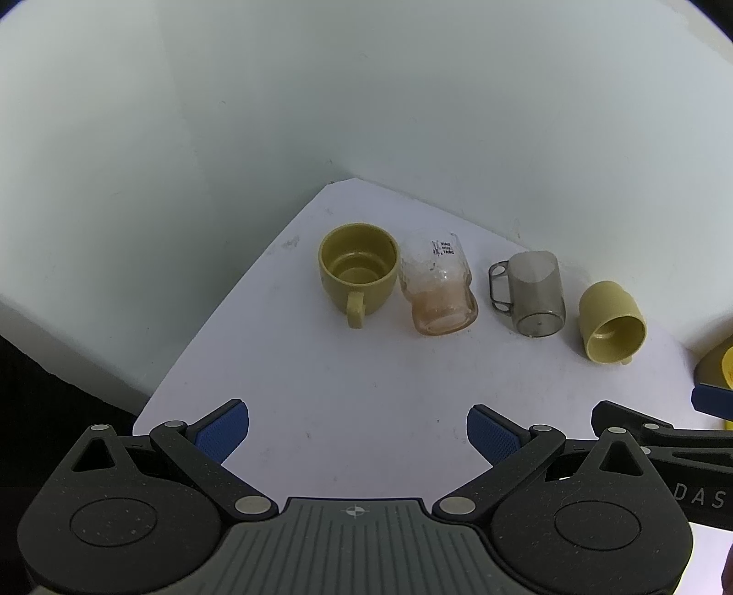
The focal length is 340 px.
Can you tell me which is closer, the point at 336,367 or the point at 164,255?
the point at 336,367

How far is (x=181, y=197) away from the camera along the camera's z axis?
658mm

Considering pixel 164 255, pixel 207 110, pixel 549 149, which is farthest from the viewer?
pixel 164 255

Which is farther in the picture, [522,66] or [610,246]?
[610,246]

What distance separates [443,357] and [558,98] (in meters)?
0.336

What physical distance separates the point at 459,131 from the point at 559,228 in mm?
197

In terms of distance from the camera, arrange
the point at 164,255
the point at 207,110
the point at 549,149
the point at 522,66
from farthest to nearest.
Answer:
1. the point at 164,255
2. the point at 207,110
3. the point at 549,149
4. the point at 522,66

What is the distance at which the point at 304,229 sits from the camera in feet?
1.435

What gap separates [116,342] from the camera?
680 mm

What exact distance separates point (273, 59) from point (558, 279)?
0.509 meters

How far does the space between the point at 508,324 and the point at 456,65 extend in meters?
0.322

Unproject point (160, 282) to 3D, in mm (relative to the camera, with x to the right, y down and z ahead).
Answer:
(-495, -100, 732)

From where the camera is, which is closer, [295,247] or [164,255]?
[295,247]

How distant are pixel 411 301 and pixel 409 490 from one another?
0.200 metres

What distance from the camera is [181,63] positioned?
1.419 ft

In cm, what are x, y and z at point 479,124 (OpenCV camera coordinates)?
(15.0, -25.9, 37.8)

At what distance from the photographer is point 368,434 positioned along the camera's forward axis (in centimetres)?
31.3

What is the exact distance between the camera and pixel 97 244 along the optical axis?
1.709ft

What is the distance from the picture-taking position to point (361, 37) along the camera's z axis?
0.334 meters

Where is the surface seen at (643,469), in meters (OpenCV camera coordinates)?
(0.071, 0.037, 0.060)

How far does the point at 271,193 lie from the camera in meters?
0.659

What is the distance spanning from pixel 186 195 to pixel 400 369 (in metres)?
0.635

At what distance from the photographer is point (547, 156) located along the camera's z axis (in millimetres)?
363
